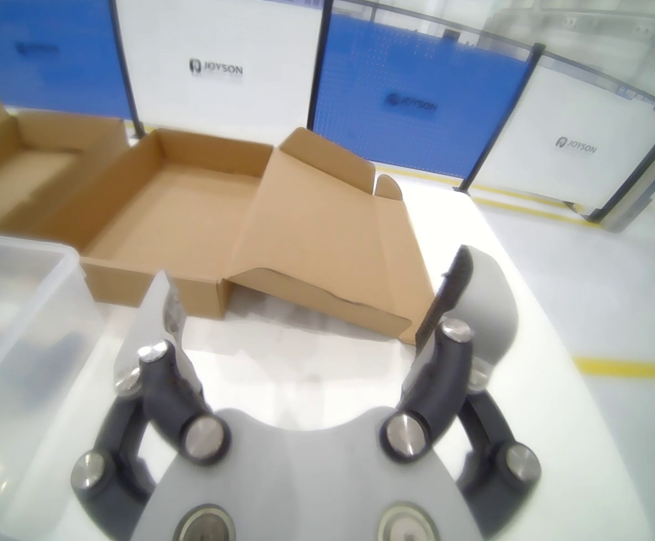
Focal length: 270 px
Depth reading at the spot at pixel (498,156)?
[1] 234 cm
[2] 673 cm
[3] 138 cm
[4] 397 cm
1
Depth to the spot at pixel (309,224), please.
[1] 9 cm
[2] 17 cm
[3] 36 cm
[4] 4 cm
3
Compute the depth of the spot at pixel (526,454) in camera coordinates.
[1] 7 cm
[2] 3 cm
1
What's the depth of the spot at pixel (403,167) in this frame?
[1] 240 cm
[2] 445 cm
1
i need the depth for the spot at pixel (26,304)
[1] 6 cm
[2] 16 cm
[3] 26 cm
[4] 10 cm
2
